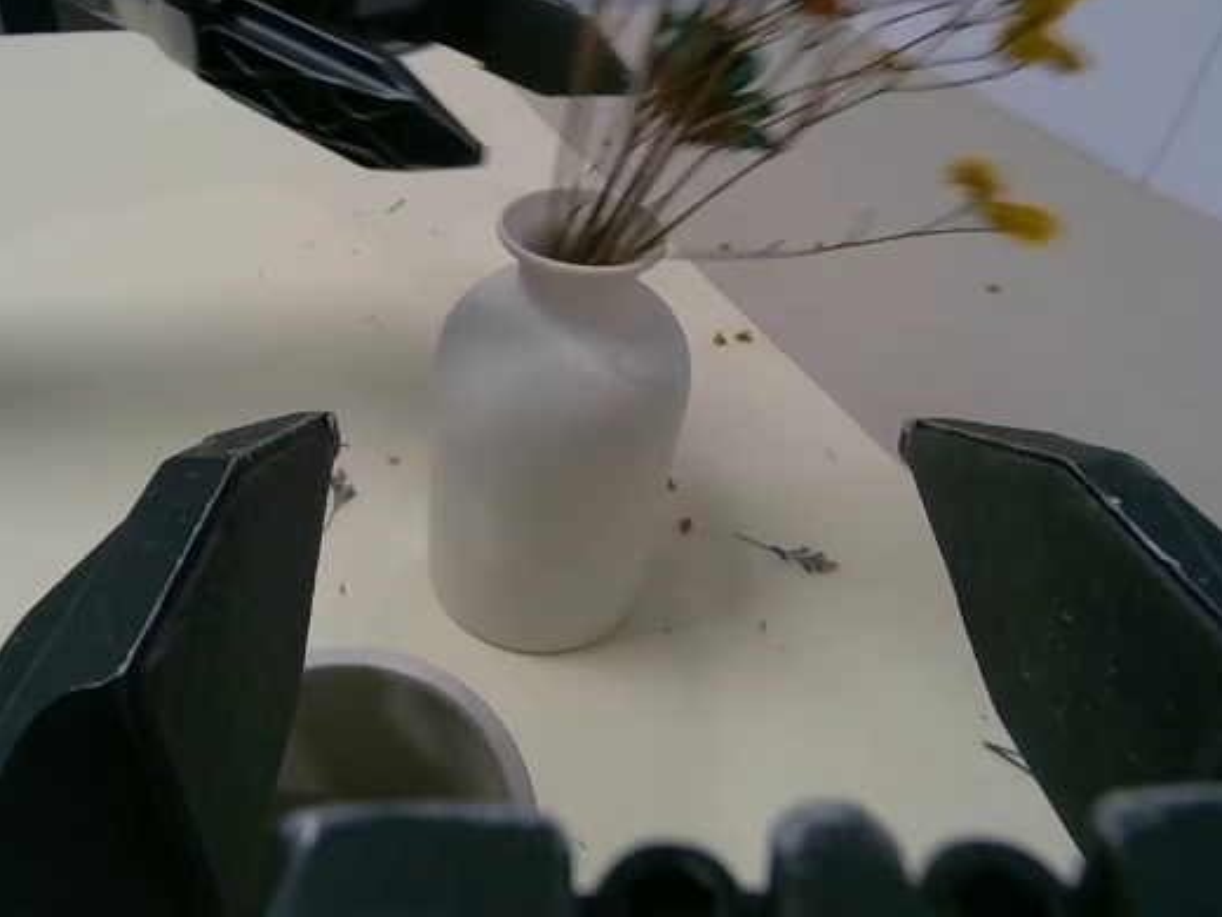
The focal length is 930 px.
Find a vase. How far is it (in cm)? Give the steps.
Pixel: (562, 363)
Opposite edges: (435, 418), (680, 428)
Apparent size = √((680 − 435)² + (428 − 418)²) = 245 px
Real size ≈ 7.1 cm
Depth = focal length × real size / apparent size = 930 × 7.1 / 245 = 27.0 cm
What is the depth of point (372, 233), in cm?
50.0
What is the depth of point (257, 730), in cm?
7.5
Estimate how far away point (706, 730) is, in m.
0.284
